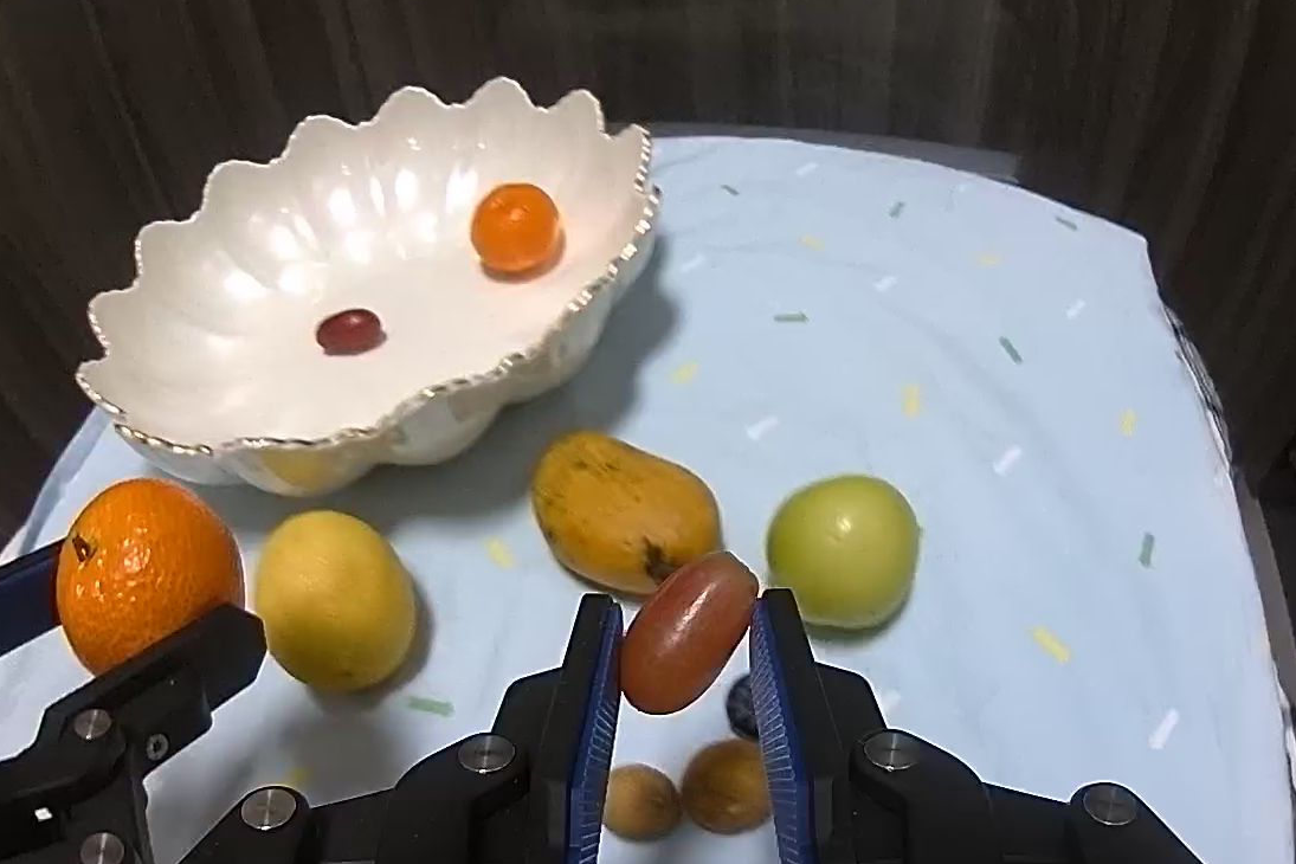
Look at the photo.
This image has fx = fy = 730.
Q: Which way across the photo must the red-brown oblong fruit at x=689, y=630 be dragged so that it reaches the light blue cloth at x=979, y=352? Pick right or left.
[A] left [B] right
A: [B] right
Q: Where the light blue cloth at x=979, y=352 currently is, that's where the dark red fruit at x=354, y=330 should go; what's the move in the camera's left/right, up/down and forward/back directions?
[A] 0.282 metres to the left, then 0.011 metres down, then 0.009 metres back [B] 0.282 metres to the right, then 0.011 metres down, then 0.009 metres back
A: [B] 0.282 metres to the right, then 0.011 metres down, then 0.009 metres back
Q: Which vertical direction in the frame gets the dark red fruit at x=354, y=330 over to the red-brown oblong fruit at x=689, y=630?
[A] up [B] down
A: [B] down
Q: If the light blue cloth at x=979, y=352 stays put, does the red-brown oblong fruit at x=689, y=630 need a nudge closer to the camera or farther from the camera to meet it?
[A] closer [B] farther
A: [B] farther
